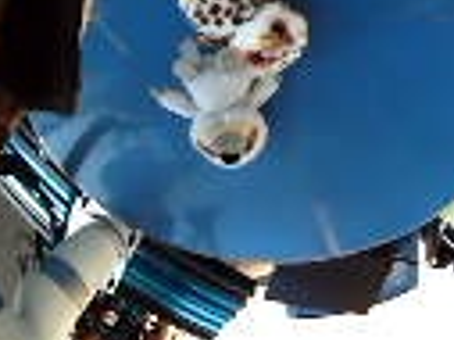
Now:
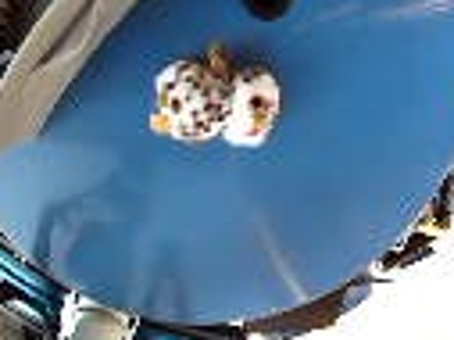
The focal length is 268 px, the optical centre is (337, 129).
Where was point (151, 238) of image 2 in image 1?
[161, 138]
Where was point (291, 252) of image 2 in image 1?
[311, 188]
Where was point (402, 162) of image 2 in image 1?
out of view
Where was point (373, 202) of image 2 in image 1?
[419, 149]
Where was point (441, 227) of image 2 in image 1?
out of view
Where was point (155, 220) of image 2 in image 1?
[167, 118]
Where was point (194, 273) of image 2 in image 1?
[198, 189]
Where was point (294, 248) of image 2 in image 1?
[316, 184]
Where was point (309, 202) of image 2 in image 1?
[338, 129]
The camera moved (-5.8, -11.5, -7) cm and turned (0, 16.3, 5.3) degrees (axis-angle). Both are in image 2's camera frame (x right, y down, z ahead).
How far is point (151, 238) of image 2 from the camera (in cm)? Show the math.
In image 1: (161, 138)
Lens distortion: too large to triangulate
Depth ≈ 31.7 cm
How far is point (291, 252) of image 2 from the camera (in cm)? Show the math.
In image 1: (311, 188)
Lens distortion: too large to triangulate
Depth ≈ 43.2 cm
